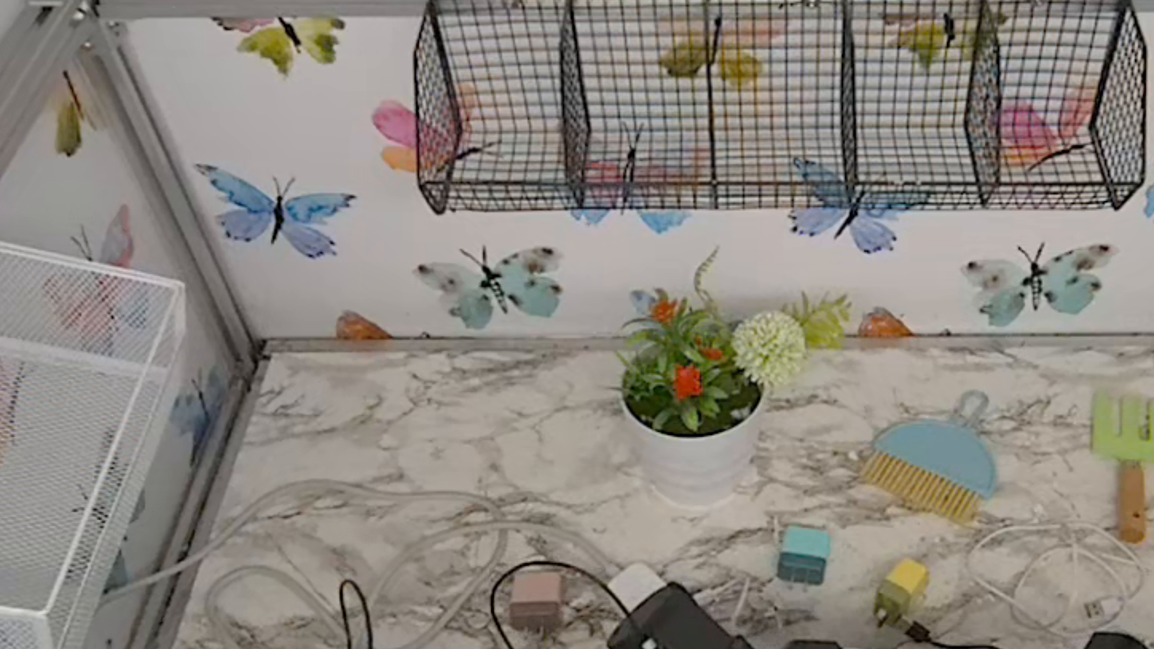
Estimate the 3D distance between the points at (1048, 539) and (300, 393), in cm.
74.3
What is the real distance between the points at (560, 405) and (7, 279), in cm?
50.5
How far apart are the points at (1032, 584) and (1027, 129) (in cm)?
39.3
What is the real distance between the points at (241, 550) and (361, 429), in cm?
16.2
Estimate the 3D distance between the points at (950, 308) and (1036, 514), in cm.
25.9
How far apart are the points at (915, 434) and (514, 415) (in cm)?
39.4
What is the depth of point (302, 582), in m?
1.06
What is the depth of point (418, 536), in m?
1.09
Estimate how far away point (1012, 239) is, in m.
1.19
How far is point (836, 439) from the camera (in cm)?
116.2
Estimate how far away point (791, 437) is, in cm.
116.3
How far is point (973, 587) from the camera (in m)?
1.04
